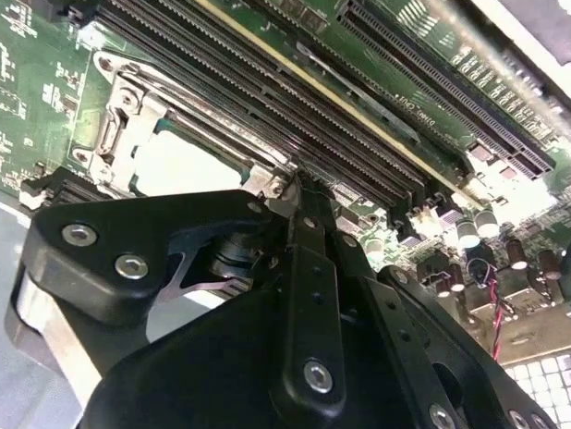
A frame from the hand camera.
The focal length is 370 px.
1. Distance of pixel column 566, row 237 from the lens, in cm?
about 15.5 cm
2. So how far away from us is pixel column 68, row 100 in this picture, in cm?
about 15.0 cm
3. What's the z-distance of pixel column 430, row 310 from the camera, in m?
about 0.105 m
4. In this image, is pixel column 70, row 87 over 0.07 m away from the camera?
yes
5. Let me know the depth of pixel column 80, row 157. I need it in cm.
about 17.2 cm
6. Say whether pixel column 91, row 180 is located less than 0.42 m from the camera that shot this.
yes
